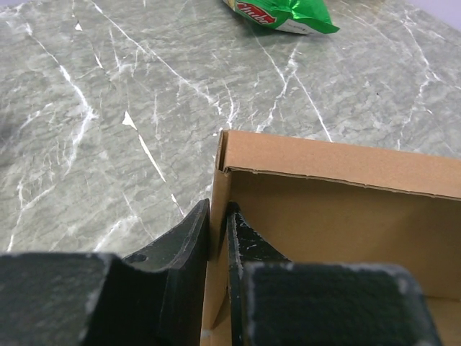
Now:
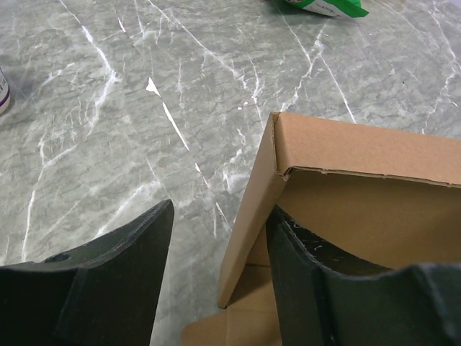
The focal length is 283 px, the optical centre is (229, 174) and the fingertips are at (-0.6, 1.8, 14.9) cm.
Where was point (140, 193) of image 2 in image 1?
[118, 229]
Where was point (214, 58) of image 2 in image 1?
[189, 86]
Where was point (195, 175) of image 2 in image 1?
[171, 206]
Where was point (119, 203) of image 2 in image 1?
[96, 241]
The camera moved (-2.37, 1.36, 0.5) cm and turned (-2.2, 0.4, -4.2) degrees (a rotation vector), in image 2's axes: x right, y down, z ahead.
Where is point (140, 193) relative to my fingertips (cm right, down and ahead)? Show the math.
In image 1: (118, 229)
Lens distortion: small
With the camera's turn undone = (118, 229) rotated by (2.2, -0.4, 4.2) degrees = (113, 210)
Disparity in x = 113 - 140 = -27 px
Pixels from centre = 113 - 229 = -116 px
Depth = (focal length * move right - pixels from centre * move ahead) / disparity = (283 * (-2.37) - (-116) * 0.5) / (-27) = (-670.71 - (-58)) / (-27) = -612.71 / (-27) = 22.7 cm
Right of the camera = (x - centre x) * depth / focal length = (140 - 229) * 22.7 / 283 = -7.1 cm
Down from the camera = (y - centre y) * depth / focal length = (193 - 174) * 22.7 / 283 = 1.5 cm
Offset = (right, down, depth) - fingertips = (-7.1, 1.5, 22.7) - (-0.6, 1.8, 14.9) = (-6.5, -0.3, 7.8) cm
If I closed now, would that point be between the fingertips? no
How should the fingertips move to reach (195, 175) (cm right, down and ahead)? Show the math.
In image 1: (171, 206)
Lens distortion: small
With the camera's turn undone = (171, 206) rotated by (2.2, -0.4, 4.2) degrees = (167, 191)
Disparity in x = 167 - 195 = -28 px
Pixels from centre = 167 - 229 = -62 px
Depth = (focal length * move right - pixels from centre * move ahead) / disparity = (283 * (-2.37) - (-62) * 0.5) / (-28) = (-670.71 - (-31)) / (-28) = -639.71 / (-28) = 22.8 cm
Right of the camera = (x - centre x) * depth / focal length = (195 - 229) * 22.8 / 283 = -2.7 cm
Down from the camera = (y - centre y) * depth / focal length = (175 - 174) * 22.8 / 283 = 0.1 cm
Offset = (right, down, depth) - fingertips = (-2.7, 0.1, 22.8) - (-0.6, 1.8, 14.9) = (-2.1, -1.7, 7.9) cm
If I closed now, would that point be between the fingertips? no
